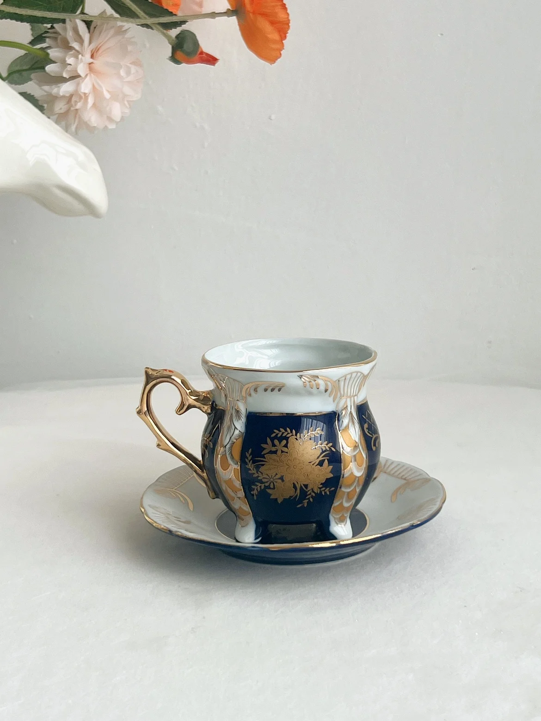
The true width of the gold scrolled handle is 31 millimeters.
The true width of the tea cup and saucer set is 140 millimeters.
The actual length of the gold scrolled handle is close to 65 millimeters.
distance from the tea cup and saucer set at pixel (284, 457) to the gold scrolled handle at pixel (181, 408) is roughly 63 millimeters
